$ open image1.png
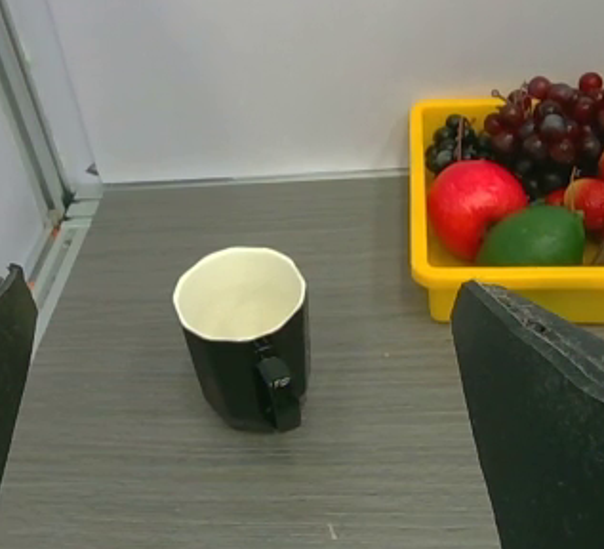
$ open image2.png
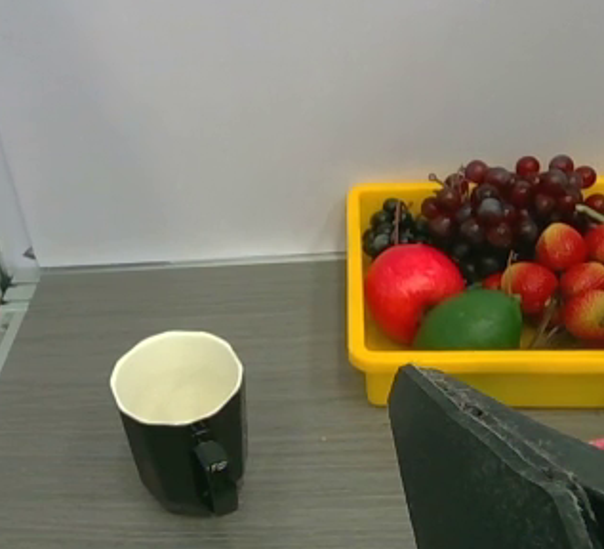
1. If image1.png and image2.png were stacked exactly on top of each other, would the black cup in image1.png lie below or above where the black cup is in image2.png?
above
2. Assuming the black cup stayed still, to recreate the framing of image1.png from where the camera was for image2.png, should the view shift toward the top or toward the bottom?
toward the bottom
